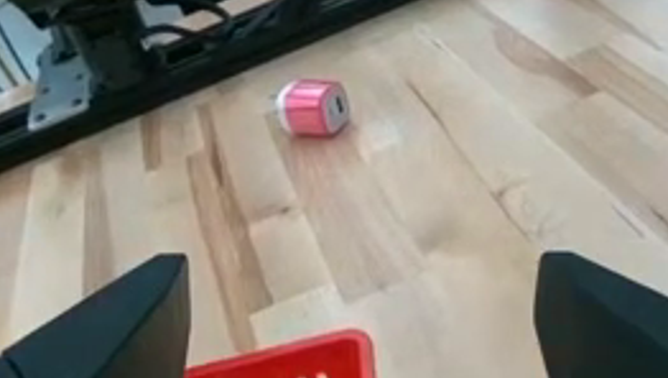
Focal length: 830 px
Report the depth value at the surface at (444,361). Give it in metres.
~0.34 m
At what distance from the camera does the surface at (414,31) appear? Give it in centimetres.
~60 cm
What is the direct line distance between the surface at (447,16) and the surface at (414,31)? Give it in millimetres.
~27 mm
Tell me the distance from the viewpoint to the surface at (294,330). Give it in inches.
~15 in
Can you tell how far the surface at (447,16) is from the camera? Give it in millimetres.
~597 mm
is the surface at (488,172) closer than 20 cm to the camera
No
